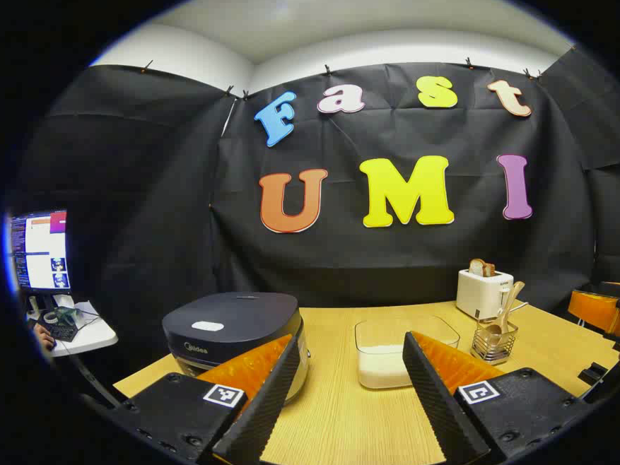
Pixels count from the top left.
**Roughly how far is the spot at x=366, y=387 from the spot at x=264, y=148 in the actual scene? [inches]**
Around 43.5 inches.

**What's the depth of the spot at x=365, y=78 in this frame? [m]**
About 0.837 metres.

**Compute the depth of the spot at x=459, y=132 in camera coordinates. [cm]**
Close to 65.5 centimetres.

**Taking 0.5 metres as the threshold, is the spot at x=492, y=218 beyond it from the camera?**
Yes

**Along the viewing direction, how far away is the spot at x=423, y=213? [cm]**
72.1 centimetres, roughly.

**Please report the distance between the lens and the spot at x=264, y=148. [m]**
I'd estimate 1.018 metres.

